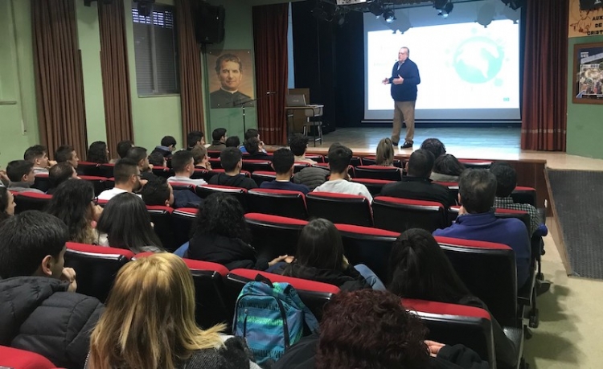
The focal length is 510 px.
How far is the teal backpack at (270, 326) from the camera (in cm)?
151.9
